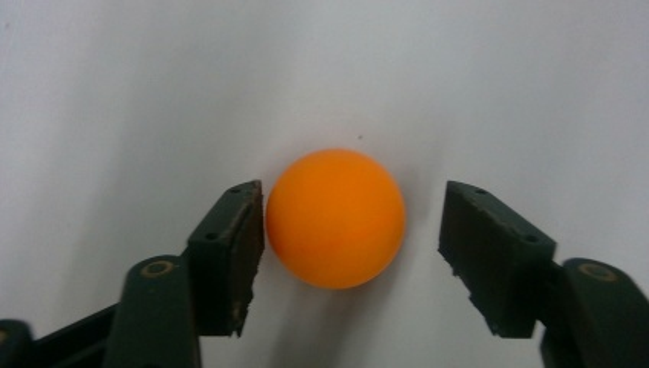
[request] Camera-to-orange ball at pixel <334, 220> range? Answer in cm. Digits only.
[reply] 8.7
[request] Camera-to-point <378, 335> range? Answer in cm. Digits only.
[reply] 12.4
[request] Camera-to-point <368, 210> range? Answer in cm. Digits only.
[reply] 8.9
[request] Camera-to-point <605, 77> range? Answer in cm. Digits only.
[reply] 12.3
